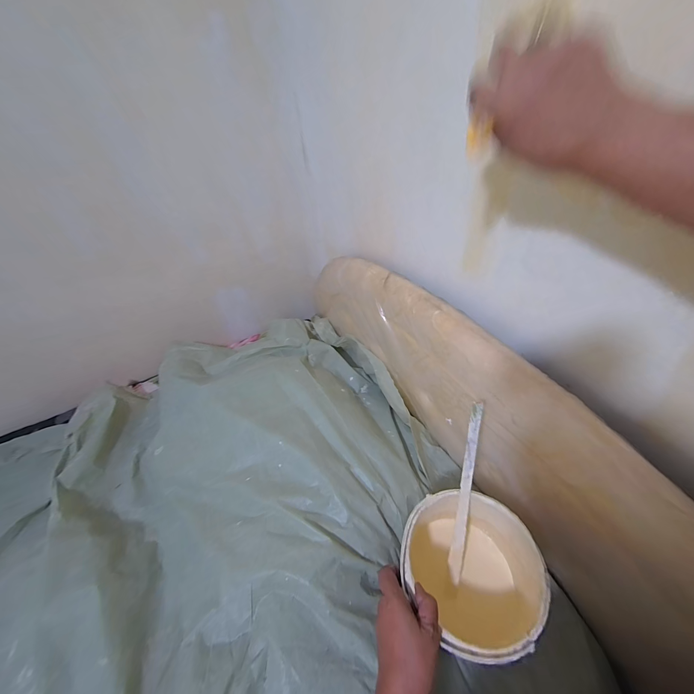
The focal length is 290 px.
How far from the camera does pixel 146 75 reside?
0.67m

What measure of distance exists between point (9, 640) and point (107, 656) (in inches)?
5.62

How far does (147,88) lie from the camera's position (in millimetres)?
679

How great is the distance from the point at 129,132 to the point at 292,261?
1.784 ft

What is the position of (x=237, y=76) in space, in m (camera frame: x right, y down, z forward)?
(-0.278, -0.685, 0.741)

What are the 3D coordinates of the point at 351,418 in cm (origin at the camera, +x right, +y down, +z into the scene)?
(0.9, 16.6, 67.8)

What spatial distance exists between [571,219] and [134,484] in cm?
97.2

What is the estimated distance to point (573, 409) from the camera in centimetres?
38.6

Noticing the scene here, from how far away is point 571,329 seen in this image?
417 mm

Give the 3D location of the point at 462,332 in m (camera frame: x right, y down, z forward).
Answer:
(0.198, -0.025, 0.502)

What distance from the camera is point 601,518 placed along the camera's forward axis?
0.37 m

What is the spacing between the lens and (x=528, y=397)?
1.378 feet

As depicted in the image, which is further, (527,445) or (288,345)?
(288,345)

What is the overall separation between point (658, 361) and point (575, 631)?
44.6 cm

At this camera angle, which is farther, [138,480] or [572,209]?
[138,480]

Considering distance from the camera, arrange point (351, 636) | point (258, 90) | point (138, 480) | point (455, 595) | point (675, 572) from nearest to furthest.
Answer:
point (675, 572), point (351, 636), point (455, 595), point (138, 480), point (258, 90)

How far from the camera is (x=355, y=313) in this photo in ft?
2.78

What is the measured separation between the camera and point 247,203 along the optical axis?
0.94 m

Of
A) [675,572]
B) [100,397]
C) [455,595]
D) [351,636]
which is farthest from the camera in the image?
[100,397]

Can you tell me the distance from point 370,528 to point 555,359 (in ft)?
1.36

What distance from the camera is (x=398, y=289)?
2.059 ft

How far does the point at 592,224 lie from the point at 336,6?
31.25 inches

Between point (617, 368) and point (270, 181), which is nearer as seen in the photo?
point (617, 368)
